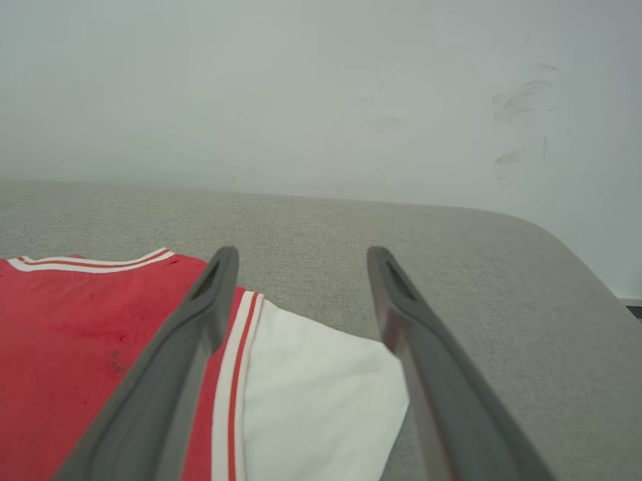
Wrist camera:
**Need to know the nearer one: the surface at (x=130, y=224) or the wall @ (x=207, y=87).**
Looks like the surface at (x=130, y=224).

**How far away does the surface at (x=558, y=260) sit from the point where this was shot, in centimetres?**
I'd say 37.7 cm.

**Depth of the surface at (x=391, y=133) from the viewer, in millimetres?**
Somewhere near 543 mm.

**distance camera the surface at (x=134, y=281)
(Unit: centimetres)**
The camera is 25.0 cm from the surface at (x=134, y=281).

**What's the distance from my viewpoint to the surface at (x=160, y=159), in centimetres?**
I'd estimate 56.8 cm.

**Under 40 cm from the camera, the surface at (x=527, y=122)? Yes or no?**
No.

